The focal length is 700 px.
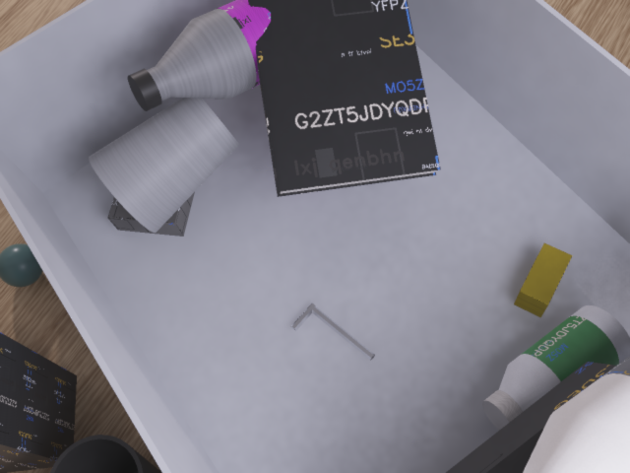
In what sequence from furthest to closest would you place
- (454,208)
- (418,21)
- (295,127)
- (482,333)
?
1. (418,21)
2. (454,208)
3. (482,333)
4. (295,127)

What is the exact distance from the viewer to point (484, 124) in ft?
2.184

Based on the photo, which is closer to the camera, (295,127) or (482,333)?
(295,127)

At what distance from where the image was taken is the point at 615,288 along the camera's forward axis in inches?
23.06

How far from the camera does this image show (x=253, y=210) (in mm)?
654

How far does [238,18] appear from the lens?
0.540m

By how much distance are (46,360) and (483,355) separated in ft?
1.161

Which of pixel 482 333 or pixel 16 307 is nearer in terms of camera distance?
pixel 482 333

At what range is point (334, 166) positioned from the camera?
526mm

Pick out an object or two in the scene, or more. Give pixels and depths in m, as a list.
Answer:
- block (542, 280): 0.561 m
- ball (19, 266): 0.619 m
- hex key (334, 326): 0.593 m
- bottle (557, 361): 0.491 m

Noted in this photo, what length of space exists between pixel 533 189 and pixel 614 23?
0.701ft

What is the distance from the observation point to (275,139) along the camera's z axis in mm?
527

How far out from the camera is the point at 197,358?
600 mm

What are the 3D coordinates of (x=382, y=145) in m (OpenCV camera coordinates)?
(0.052, -0.070, 0.532)

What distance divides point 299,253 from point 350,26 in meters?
0.203

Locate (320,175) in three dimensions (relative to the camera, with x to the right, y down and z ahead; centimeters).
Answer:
(0.4, -4.6, 52.4)

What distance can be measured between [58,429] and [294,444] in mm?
190

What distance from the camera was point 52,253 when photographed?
51.2 centimetres
